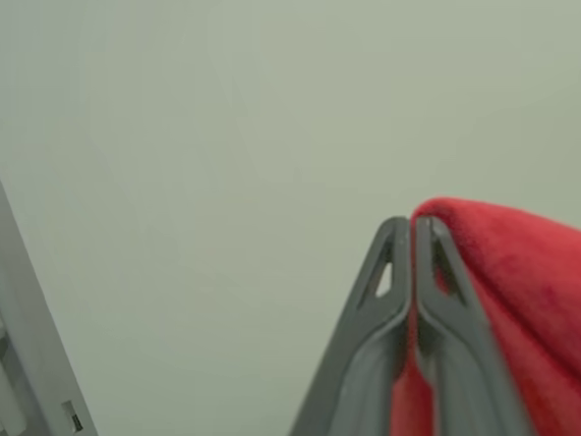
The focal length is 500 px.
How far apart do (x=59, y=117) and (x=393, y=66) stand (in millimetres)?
384

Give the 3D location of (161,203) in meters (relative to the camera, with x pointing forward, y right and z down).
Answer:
(0.519, -0.123, -0.015)

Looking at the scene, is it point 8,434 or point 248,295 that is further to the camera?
point 248,295

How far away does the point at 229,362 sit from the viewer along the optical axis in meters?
0.581

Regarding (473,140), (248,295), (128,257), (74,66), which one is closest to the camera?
(74,66)

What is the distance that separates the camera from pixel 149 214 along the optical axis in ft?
1.691

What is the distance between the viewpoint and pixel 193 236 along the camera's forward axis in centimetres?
54.0

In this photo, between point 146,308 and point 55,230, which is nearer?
point 55,230

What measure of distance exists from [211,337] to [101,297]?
0.396 feet

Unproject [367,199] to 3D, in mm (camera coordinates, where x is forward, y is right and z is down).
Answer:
(643, 102, -25)

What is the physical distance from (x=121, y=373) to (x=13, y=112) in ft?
0.846

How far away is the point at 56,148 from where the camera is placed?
47.2cm

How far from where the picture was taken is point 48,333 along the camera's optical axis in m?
0.492

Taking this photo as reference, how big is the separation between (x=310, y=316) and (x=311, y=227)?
0.367ft

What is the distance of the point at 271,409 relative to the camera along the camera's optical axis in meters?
0.617

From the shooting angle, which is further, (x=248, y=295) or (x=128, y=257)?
(x=248, y=295)

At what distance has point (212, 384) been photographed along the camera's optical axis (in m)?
0.574

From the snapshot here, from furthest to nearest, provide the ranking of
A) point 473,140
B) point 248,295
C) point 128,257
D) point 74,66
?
1. point 473,140
2. point 248,295
3. point 128,257
4. point 74,66

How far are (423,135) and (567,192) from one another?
39.0cm

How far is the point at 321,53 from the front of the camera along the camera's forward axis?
0.579 metres

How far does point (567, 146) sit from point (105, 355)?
2.648 feet

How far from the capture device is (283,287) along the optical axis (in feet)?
1.970

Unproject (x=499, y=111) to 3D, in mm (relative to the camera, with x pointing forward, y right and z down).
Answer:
(743, 331, -171)
